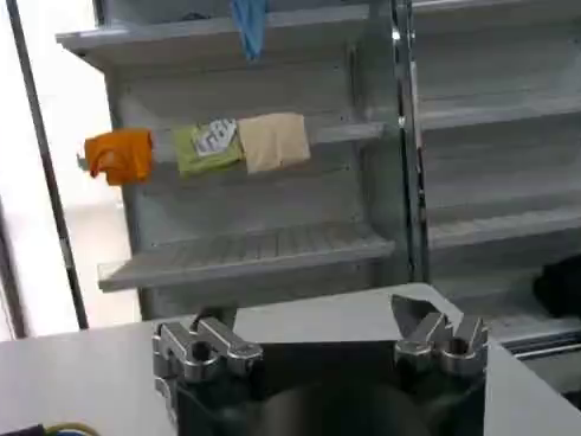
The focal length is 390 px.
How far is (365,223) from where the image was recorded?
1.493 metres

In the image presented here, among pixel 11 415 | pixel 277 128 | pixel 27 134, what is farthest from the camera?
pixel 27 134

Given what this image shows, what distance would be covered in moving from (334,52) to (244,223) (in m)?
0.734

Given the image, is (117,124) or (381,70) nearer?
(381,70)

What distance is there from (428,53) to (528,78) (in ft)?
1.391

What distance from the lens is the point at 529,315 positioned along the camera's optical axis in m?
1.326

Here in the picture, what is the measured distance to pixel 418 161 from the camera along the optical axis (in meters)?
1.060

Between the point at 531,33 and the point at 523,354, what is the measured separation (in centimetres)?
121.2

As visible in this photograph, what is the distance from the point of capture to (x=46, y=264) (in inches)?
71.02

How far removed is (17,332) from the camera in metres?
1.840

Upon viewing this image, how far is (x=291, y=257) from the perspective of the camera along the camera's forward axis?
1.185m

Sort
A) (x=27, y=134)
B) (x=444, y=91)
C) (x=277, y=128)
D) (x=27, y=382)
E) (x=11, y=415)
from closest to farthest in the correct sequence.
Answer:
(x=11, y=415)
(x=27, y=382)
(x=277, y=128)
(x=444, y=91)
(x=27, y=134)

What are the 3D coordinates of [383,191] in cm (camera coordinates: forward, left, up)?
(128.2, -30.9, 8.7)

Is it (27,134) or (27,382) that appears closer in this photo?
(27,382)

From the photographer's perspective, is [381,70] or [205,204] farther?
[205,204]

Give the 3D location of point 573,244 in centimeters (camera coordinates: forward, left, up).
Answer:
(156.4, -117.7, -11.0)

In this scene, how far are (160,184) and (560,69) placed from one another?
164.8 centimetres

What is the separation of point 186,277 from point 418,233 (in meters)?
0.692

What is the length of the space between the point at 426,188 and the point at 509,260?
1.504ft

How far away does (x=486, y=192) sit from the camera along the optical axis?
1.554 metres

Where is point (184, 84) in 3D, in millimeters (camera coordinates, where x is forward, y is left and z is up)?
(1511, 403, 504)

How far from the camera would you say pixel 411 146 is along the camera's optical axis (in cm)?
104.9

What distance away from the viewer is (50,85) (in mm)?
1675
